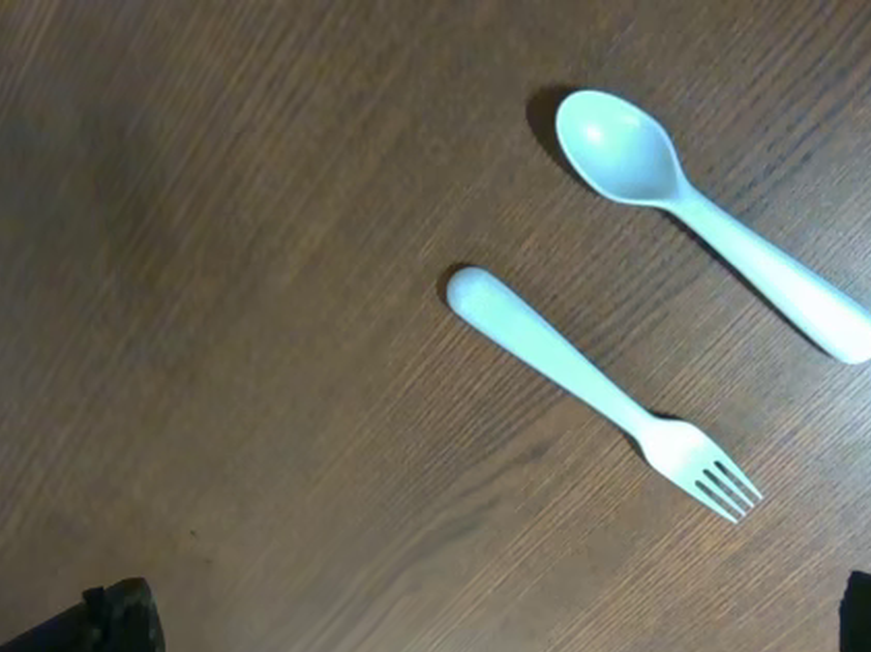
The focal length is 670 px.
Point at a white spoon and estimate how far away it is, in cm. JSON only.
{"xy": [706, 216], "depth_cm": 26.1}
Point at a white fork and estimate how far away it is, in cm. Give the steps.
Position in the image: (603, 394)
Endpoints: (453, 275), (752, 507)
Size in the image = sqrt((752 - 453)^2 + (507 - 275)^2) = 378 px
Actual size ≈ 16.8 cm
Distance = focal length * actual size / size in the image = 670 * 16.8 / 378 = 29.8 cm
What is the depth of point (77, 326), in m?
0.310
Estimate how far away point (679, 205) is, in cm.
26.1
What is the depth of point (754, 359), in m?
0.283
